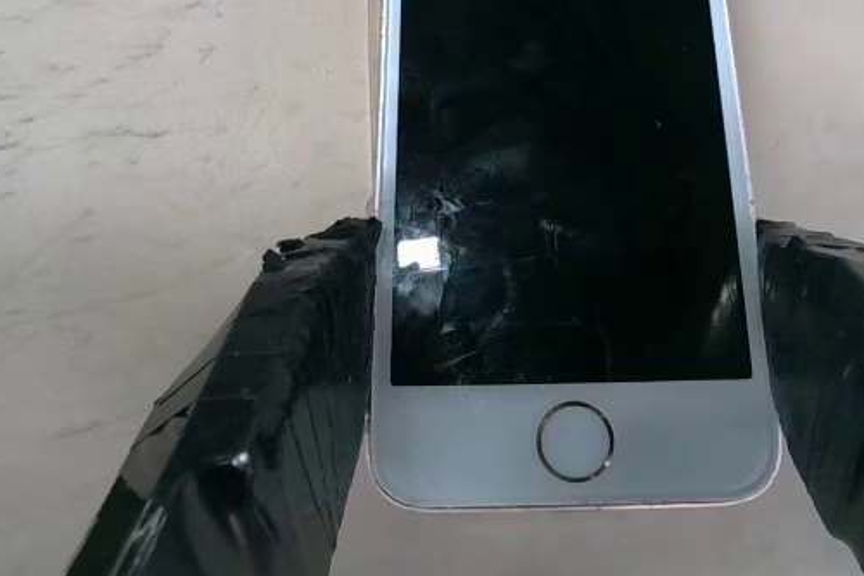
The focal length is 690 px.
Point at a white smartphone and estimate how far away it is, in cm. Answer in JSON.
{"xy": [569, 360], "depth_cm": 9.5}
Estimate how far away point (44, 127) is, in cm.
11.5
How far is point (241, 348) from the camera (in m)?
0.065
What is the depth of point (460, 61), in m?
0.109
